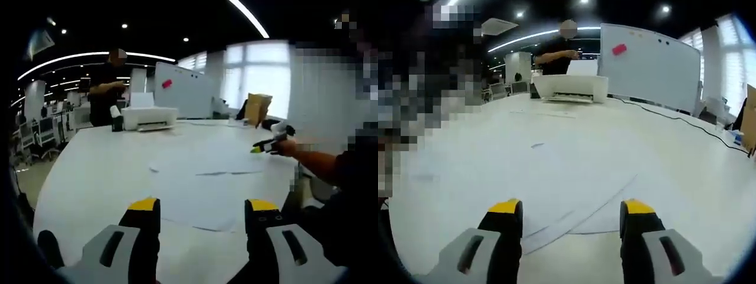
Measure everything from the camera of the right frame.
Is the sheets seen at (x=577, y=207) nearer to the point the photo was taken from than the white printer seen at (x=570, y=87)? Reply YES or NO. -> YES.
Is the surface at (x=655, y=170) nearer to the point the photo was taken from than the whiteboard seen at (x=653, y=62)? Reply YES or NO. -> YES.
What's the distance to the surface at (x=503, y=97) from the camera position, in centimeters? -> 325.6
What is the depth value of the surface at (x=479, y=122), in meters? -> 0.420
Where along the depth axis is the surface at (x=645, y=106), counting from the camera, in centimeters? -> 70.2
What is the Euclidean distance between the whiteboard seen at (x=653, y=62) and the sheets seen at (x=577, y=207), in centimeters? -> 107.8
